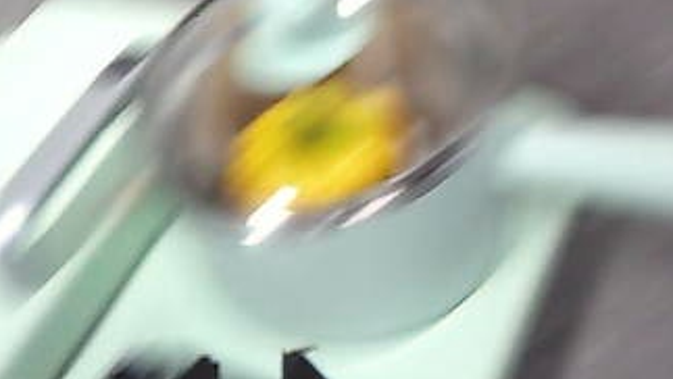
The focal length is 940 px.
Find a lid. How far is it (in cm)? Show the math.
Pixel: (338, 71)
Edge pixels: (161, 159), (501, 1)
Span in pixels = √((501 - 161)² + (159 - 1)²) = 375 px
True span ≈ 15.6 cm
Distance from the camera = focal length × true span / span in pixels = 940 × 15.6 / 375 = 39.1 cm
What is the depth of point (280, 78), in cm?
37.2
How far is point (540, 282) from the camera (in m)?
0.41
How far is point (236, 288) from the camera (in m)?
0.40
